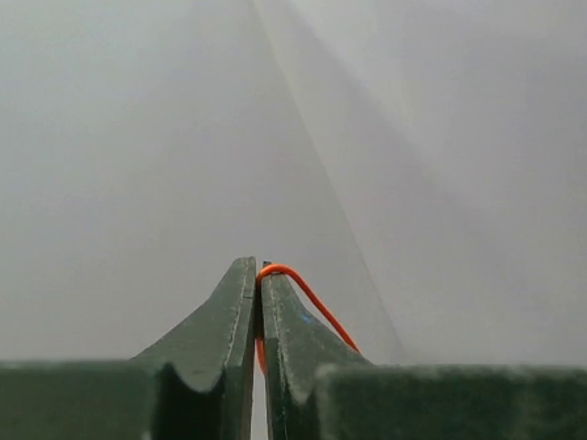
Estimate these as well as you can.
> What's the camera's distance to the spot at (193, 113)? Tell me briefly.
That's 79.8 cm.
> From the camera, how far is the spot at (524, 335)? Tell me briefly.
I'd say 88.8 cm.
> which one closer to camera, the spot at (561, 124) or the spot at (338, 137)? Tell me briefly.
The spot at (561, 124), I think.
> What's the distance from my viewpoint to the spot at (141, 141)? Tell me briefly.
The camera is 72.8 cm from the spot at (141, 141).
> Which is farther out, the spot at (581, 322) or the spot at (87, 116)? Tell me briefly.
Probably the spot at (581, 322).
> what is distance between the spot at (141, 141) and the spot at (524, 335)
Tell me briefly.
About 69.9 cm.
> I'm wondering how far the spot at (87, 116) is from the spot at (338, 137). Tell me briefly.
Best guess: 45.4 cm.
